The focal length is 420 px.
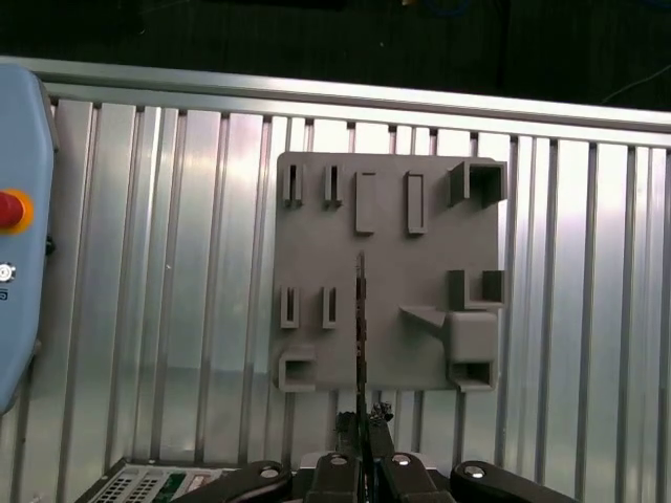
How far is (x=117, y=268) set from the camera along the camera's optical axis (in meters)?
0.376

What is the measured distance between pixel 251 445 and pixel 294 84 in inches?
13.24

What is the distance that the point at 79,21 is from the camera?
117.1cm

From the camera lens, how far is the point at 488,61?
1239 mm

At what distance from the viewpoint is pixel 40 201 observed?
336 millimetres

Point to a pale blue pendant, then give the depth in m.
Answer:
[21, 210], 0.328 m

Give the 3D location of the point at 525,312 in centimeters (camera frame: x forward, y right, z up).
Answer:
(39.0, 18.1, -5.3)

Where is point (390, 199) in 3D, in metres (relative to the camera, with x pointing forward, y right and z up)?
(0.384, 0.052, 0.053)

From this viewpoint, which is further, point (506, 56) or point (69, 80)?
point (506, 56)

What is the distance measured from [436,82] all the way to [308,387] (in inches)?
44.54

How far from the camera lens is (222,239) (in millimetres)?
382

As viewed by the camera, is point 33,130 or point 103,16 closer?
point 33,130

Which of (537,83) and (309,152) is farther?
(537,83)

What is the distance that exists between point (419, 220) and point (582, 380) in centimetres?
21.8

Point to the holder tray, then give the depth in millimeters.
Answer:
(419,263), 383 millimeters

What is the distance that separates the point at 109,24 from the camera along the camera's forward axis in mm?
1175

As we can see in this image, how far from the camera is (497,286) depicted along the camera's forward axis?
356 mm

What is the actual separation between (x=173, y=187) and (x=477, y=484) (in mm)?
357

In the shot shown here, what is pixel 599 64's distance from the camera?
4.179ft
